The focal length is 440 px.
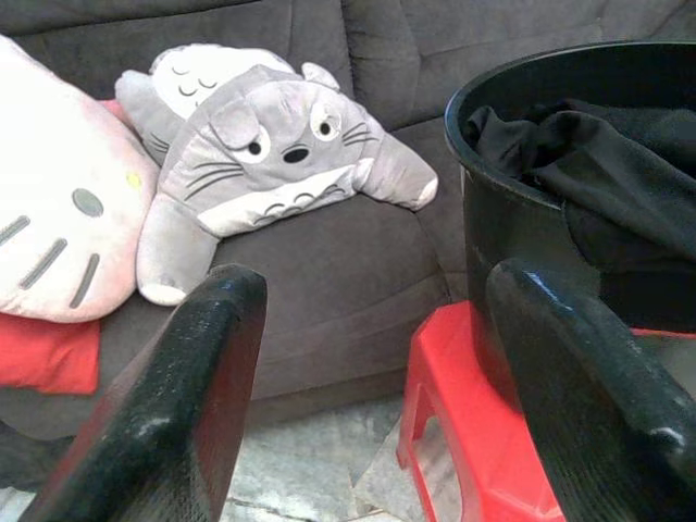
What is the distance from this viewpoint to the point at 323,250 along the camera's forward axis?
25.99 inches

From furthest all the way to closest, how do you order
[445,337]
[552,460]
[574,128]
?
[445,337] → [574,128] → [552,460]

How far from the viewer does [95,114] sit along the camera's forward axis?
64.8cm

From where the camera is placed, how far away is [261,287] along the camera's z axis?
3.90 inches

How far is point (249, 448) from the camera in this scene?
34.75 inches

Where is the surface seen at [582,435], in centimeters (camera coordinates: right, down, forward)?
(3.5, 2.7, 6.7)

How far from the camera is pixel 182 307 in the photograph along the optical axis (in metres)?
0.075

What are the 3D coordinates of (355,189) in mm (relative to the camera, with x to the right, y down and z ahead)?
(6, -114, 734)

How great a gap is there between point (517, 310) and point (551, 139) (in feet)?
0.752

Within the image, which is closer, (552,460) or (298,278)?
(552,460)

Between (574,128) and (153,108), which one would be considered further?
(153,108)

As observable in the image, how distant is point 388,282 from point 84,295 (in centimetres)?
39.3

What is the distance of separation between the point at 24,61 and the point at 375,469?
87.9cm

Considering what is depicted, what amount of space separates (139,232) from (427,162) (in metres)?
0.494

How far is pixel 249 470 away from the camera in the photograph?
0.848m

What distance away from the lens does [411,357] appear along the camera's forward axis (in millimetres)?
582

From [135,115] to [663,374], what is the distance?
0.780 meters

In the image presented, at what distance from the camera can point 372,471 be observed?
2.672 ft

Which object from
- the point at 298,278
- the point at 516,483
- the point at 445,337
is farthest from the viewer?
the point at 298,278

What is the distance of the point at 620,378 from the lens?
0.194 feet

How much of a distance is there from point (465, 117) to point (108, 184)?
471 mm

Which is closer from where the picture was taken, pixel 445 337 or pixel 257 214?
pixel 445 337

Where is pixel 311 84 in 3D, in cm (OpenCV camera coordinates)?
(-5.9, -25.7, 65.0)
